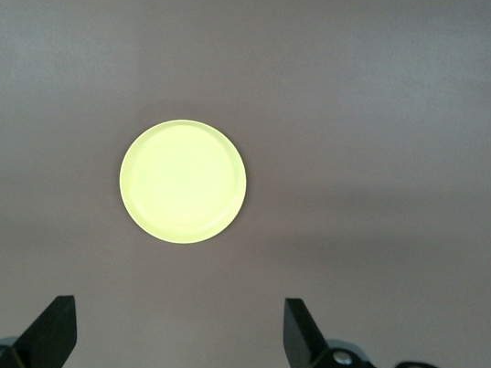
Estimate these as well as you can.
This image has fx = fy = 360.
the yellow plate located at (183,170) camera range (inches): 20.6
offset from gripper axis to the yellow plate (inches; positive means right and down): -0.8, -1.2
